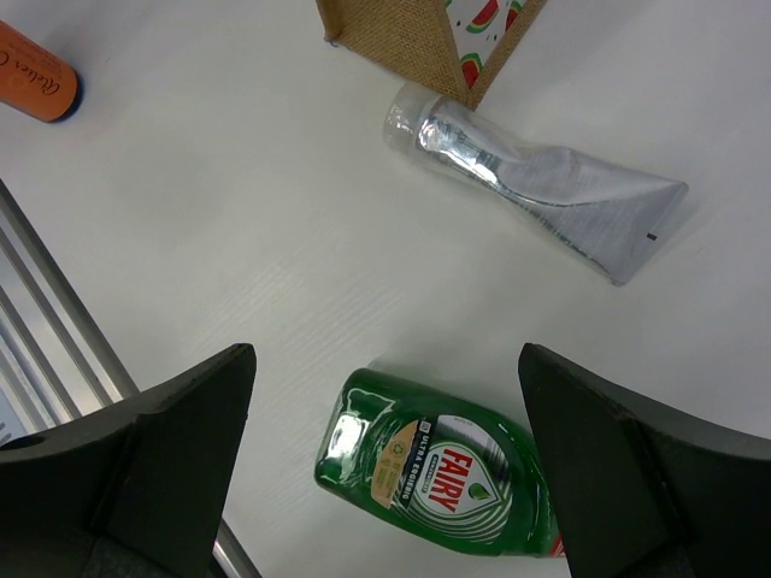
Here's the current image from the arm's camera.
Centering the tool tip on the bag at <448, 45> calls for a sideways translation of 0.039m to the right.
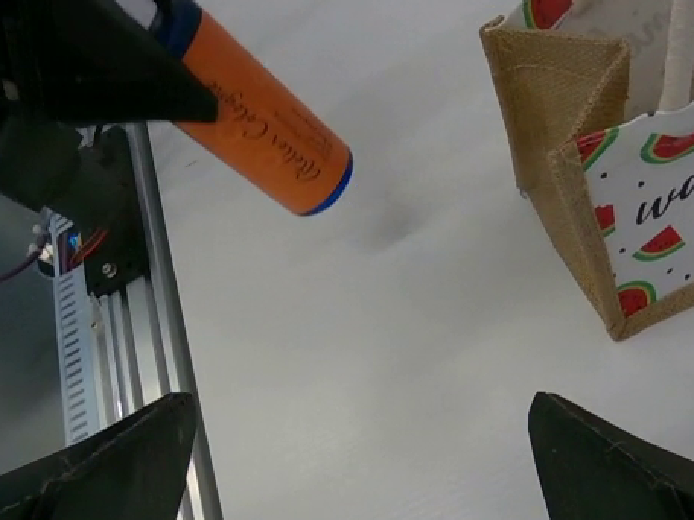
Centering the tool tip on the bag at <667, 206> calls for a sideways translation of 0.153m to the right.
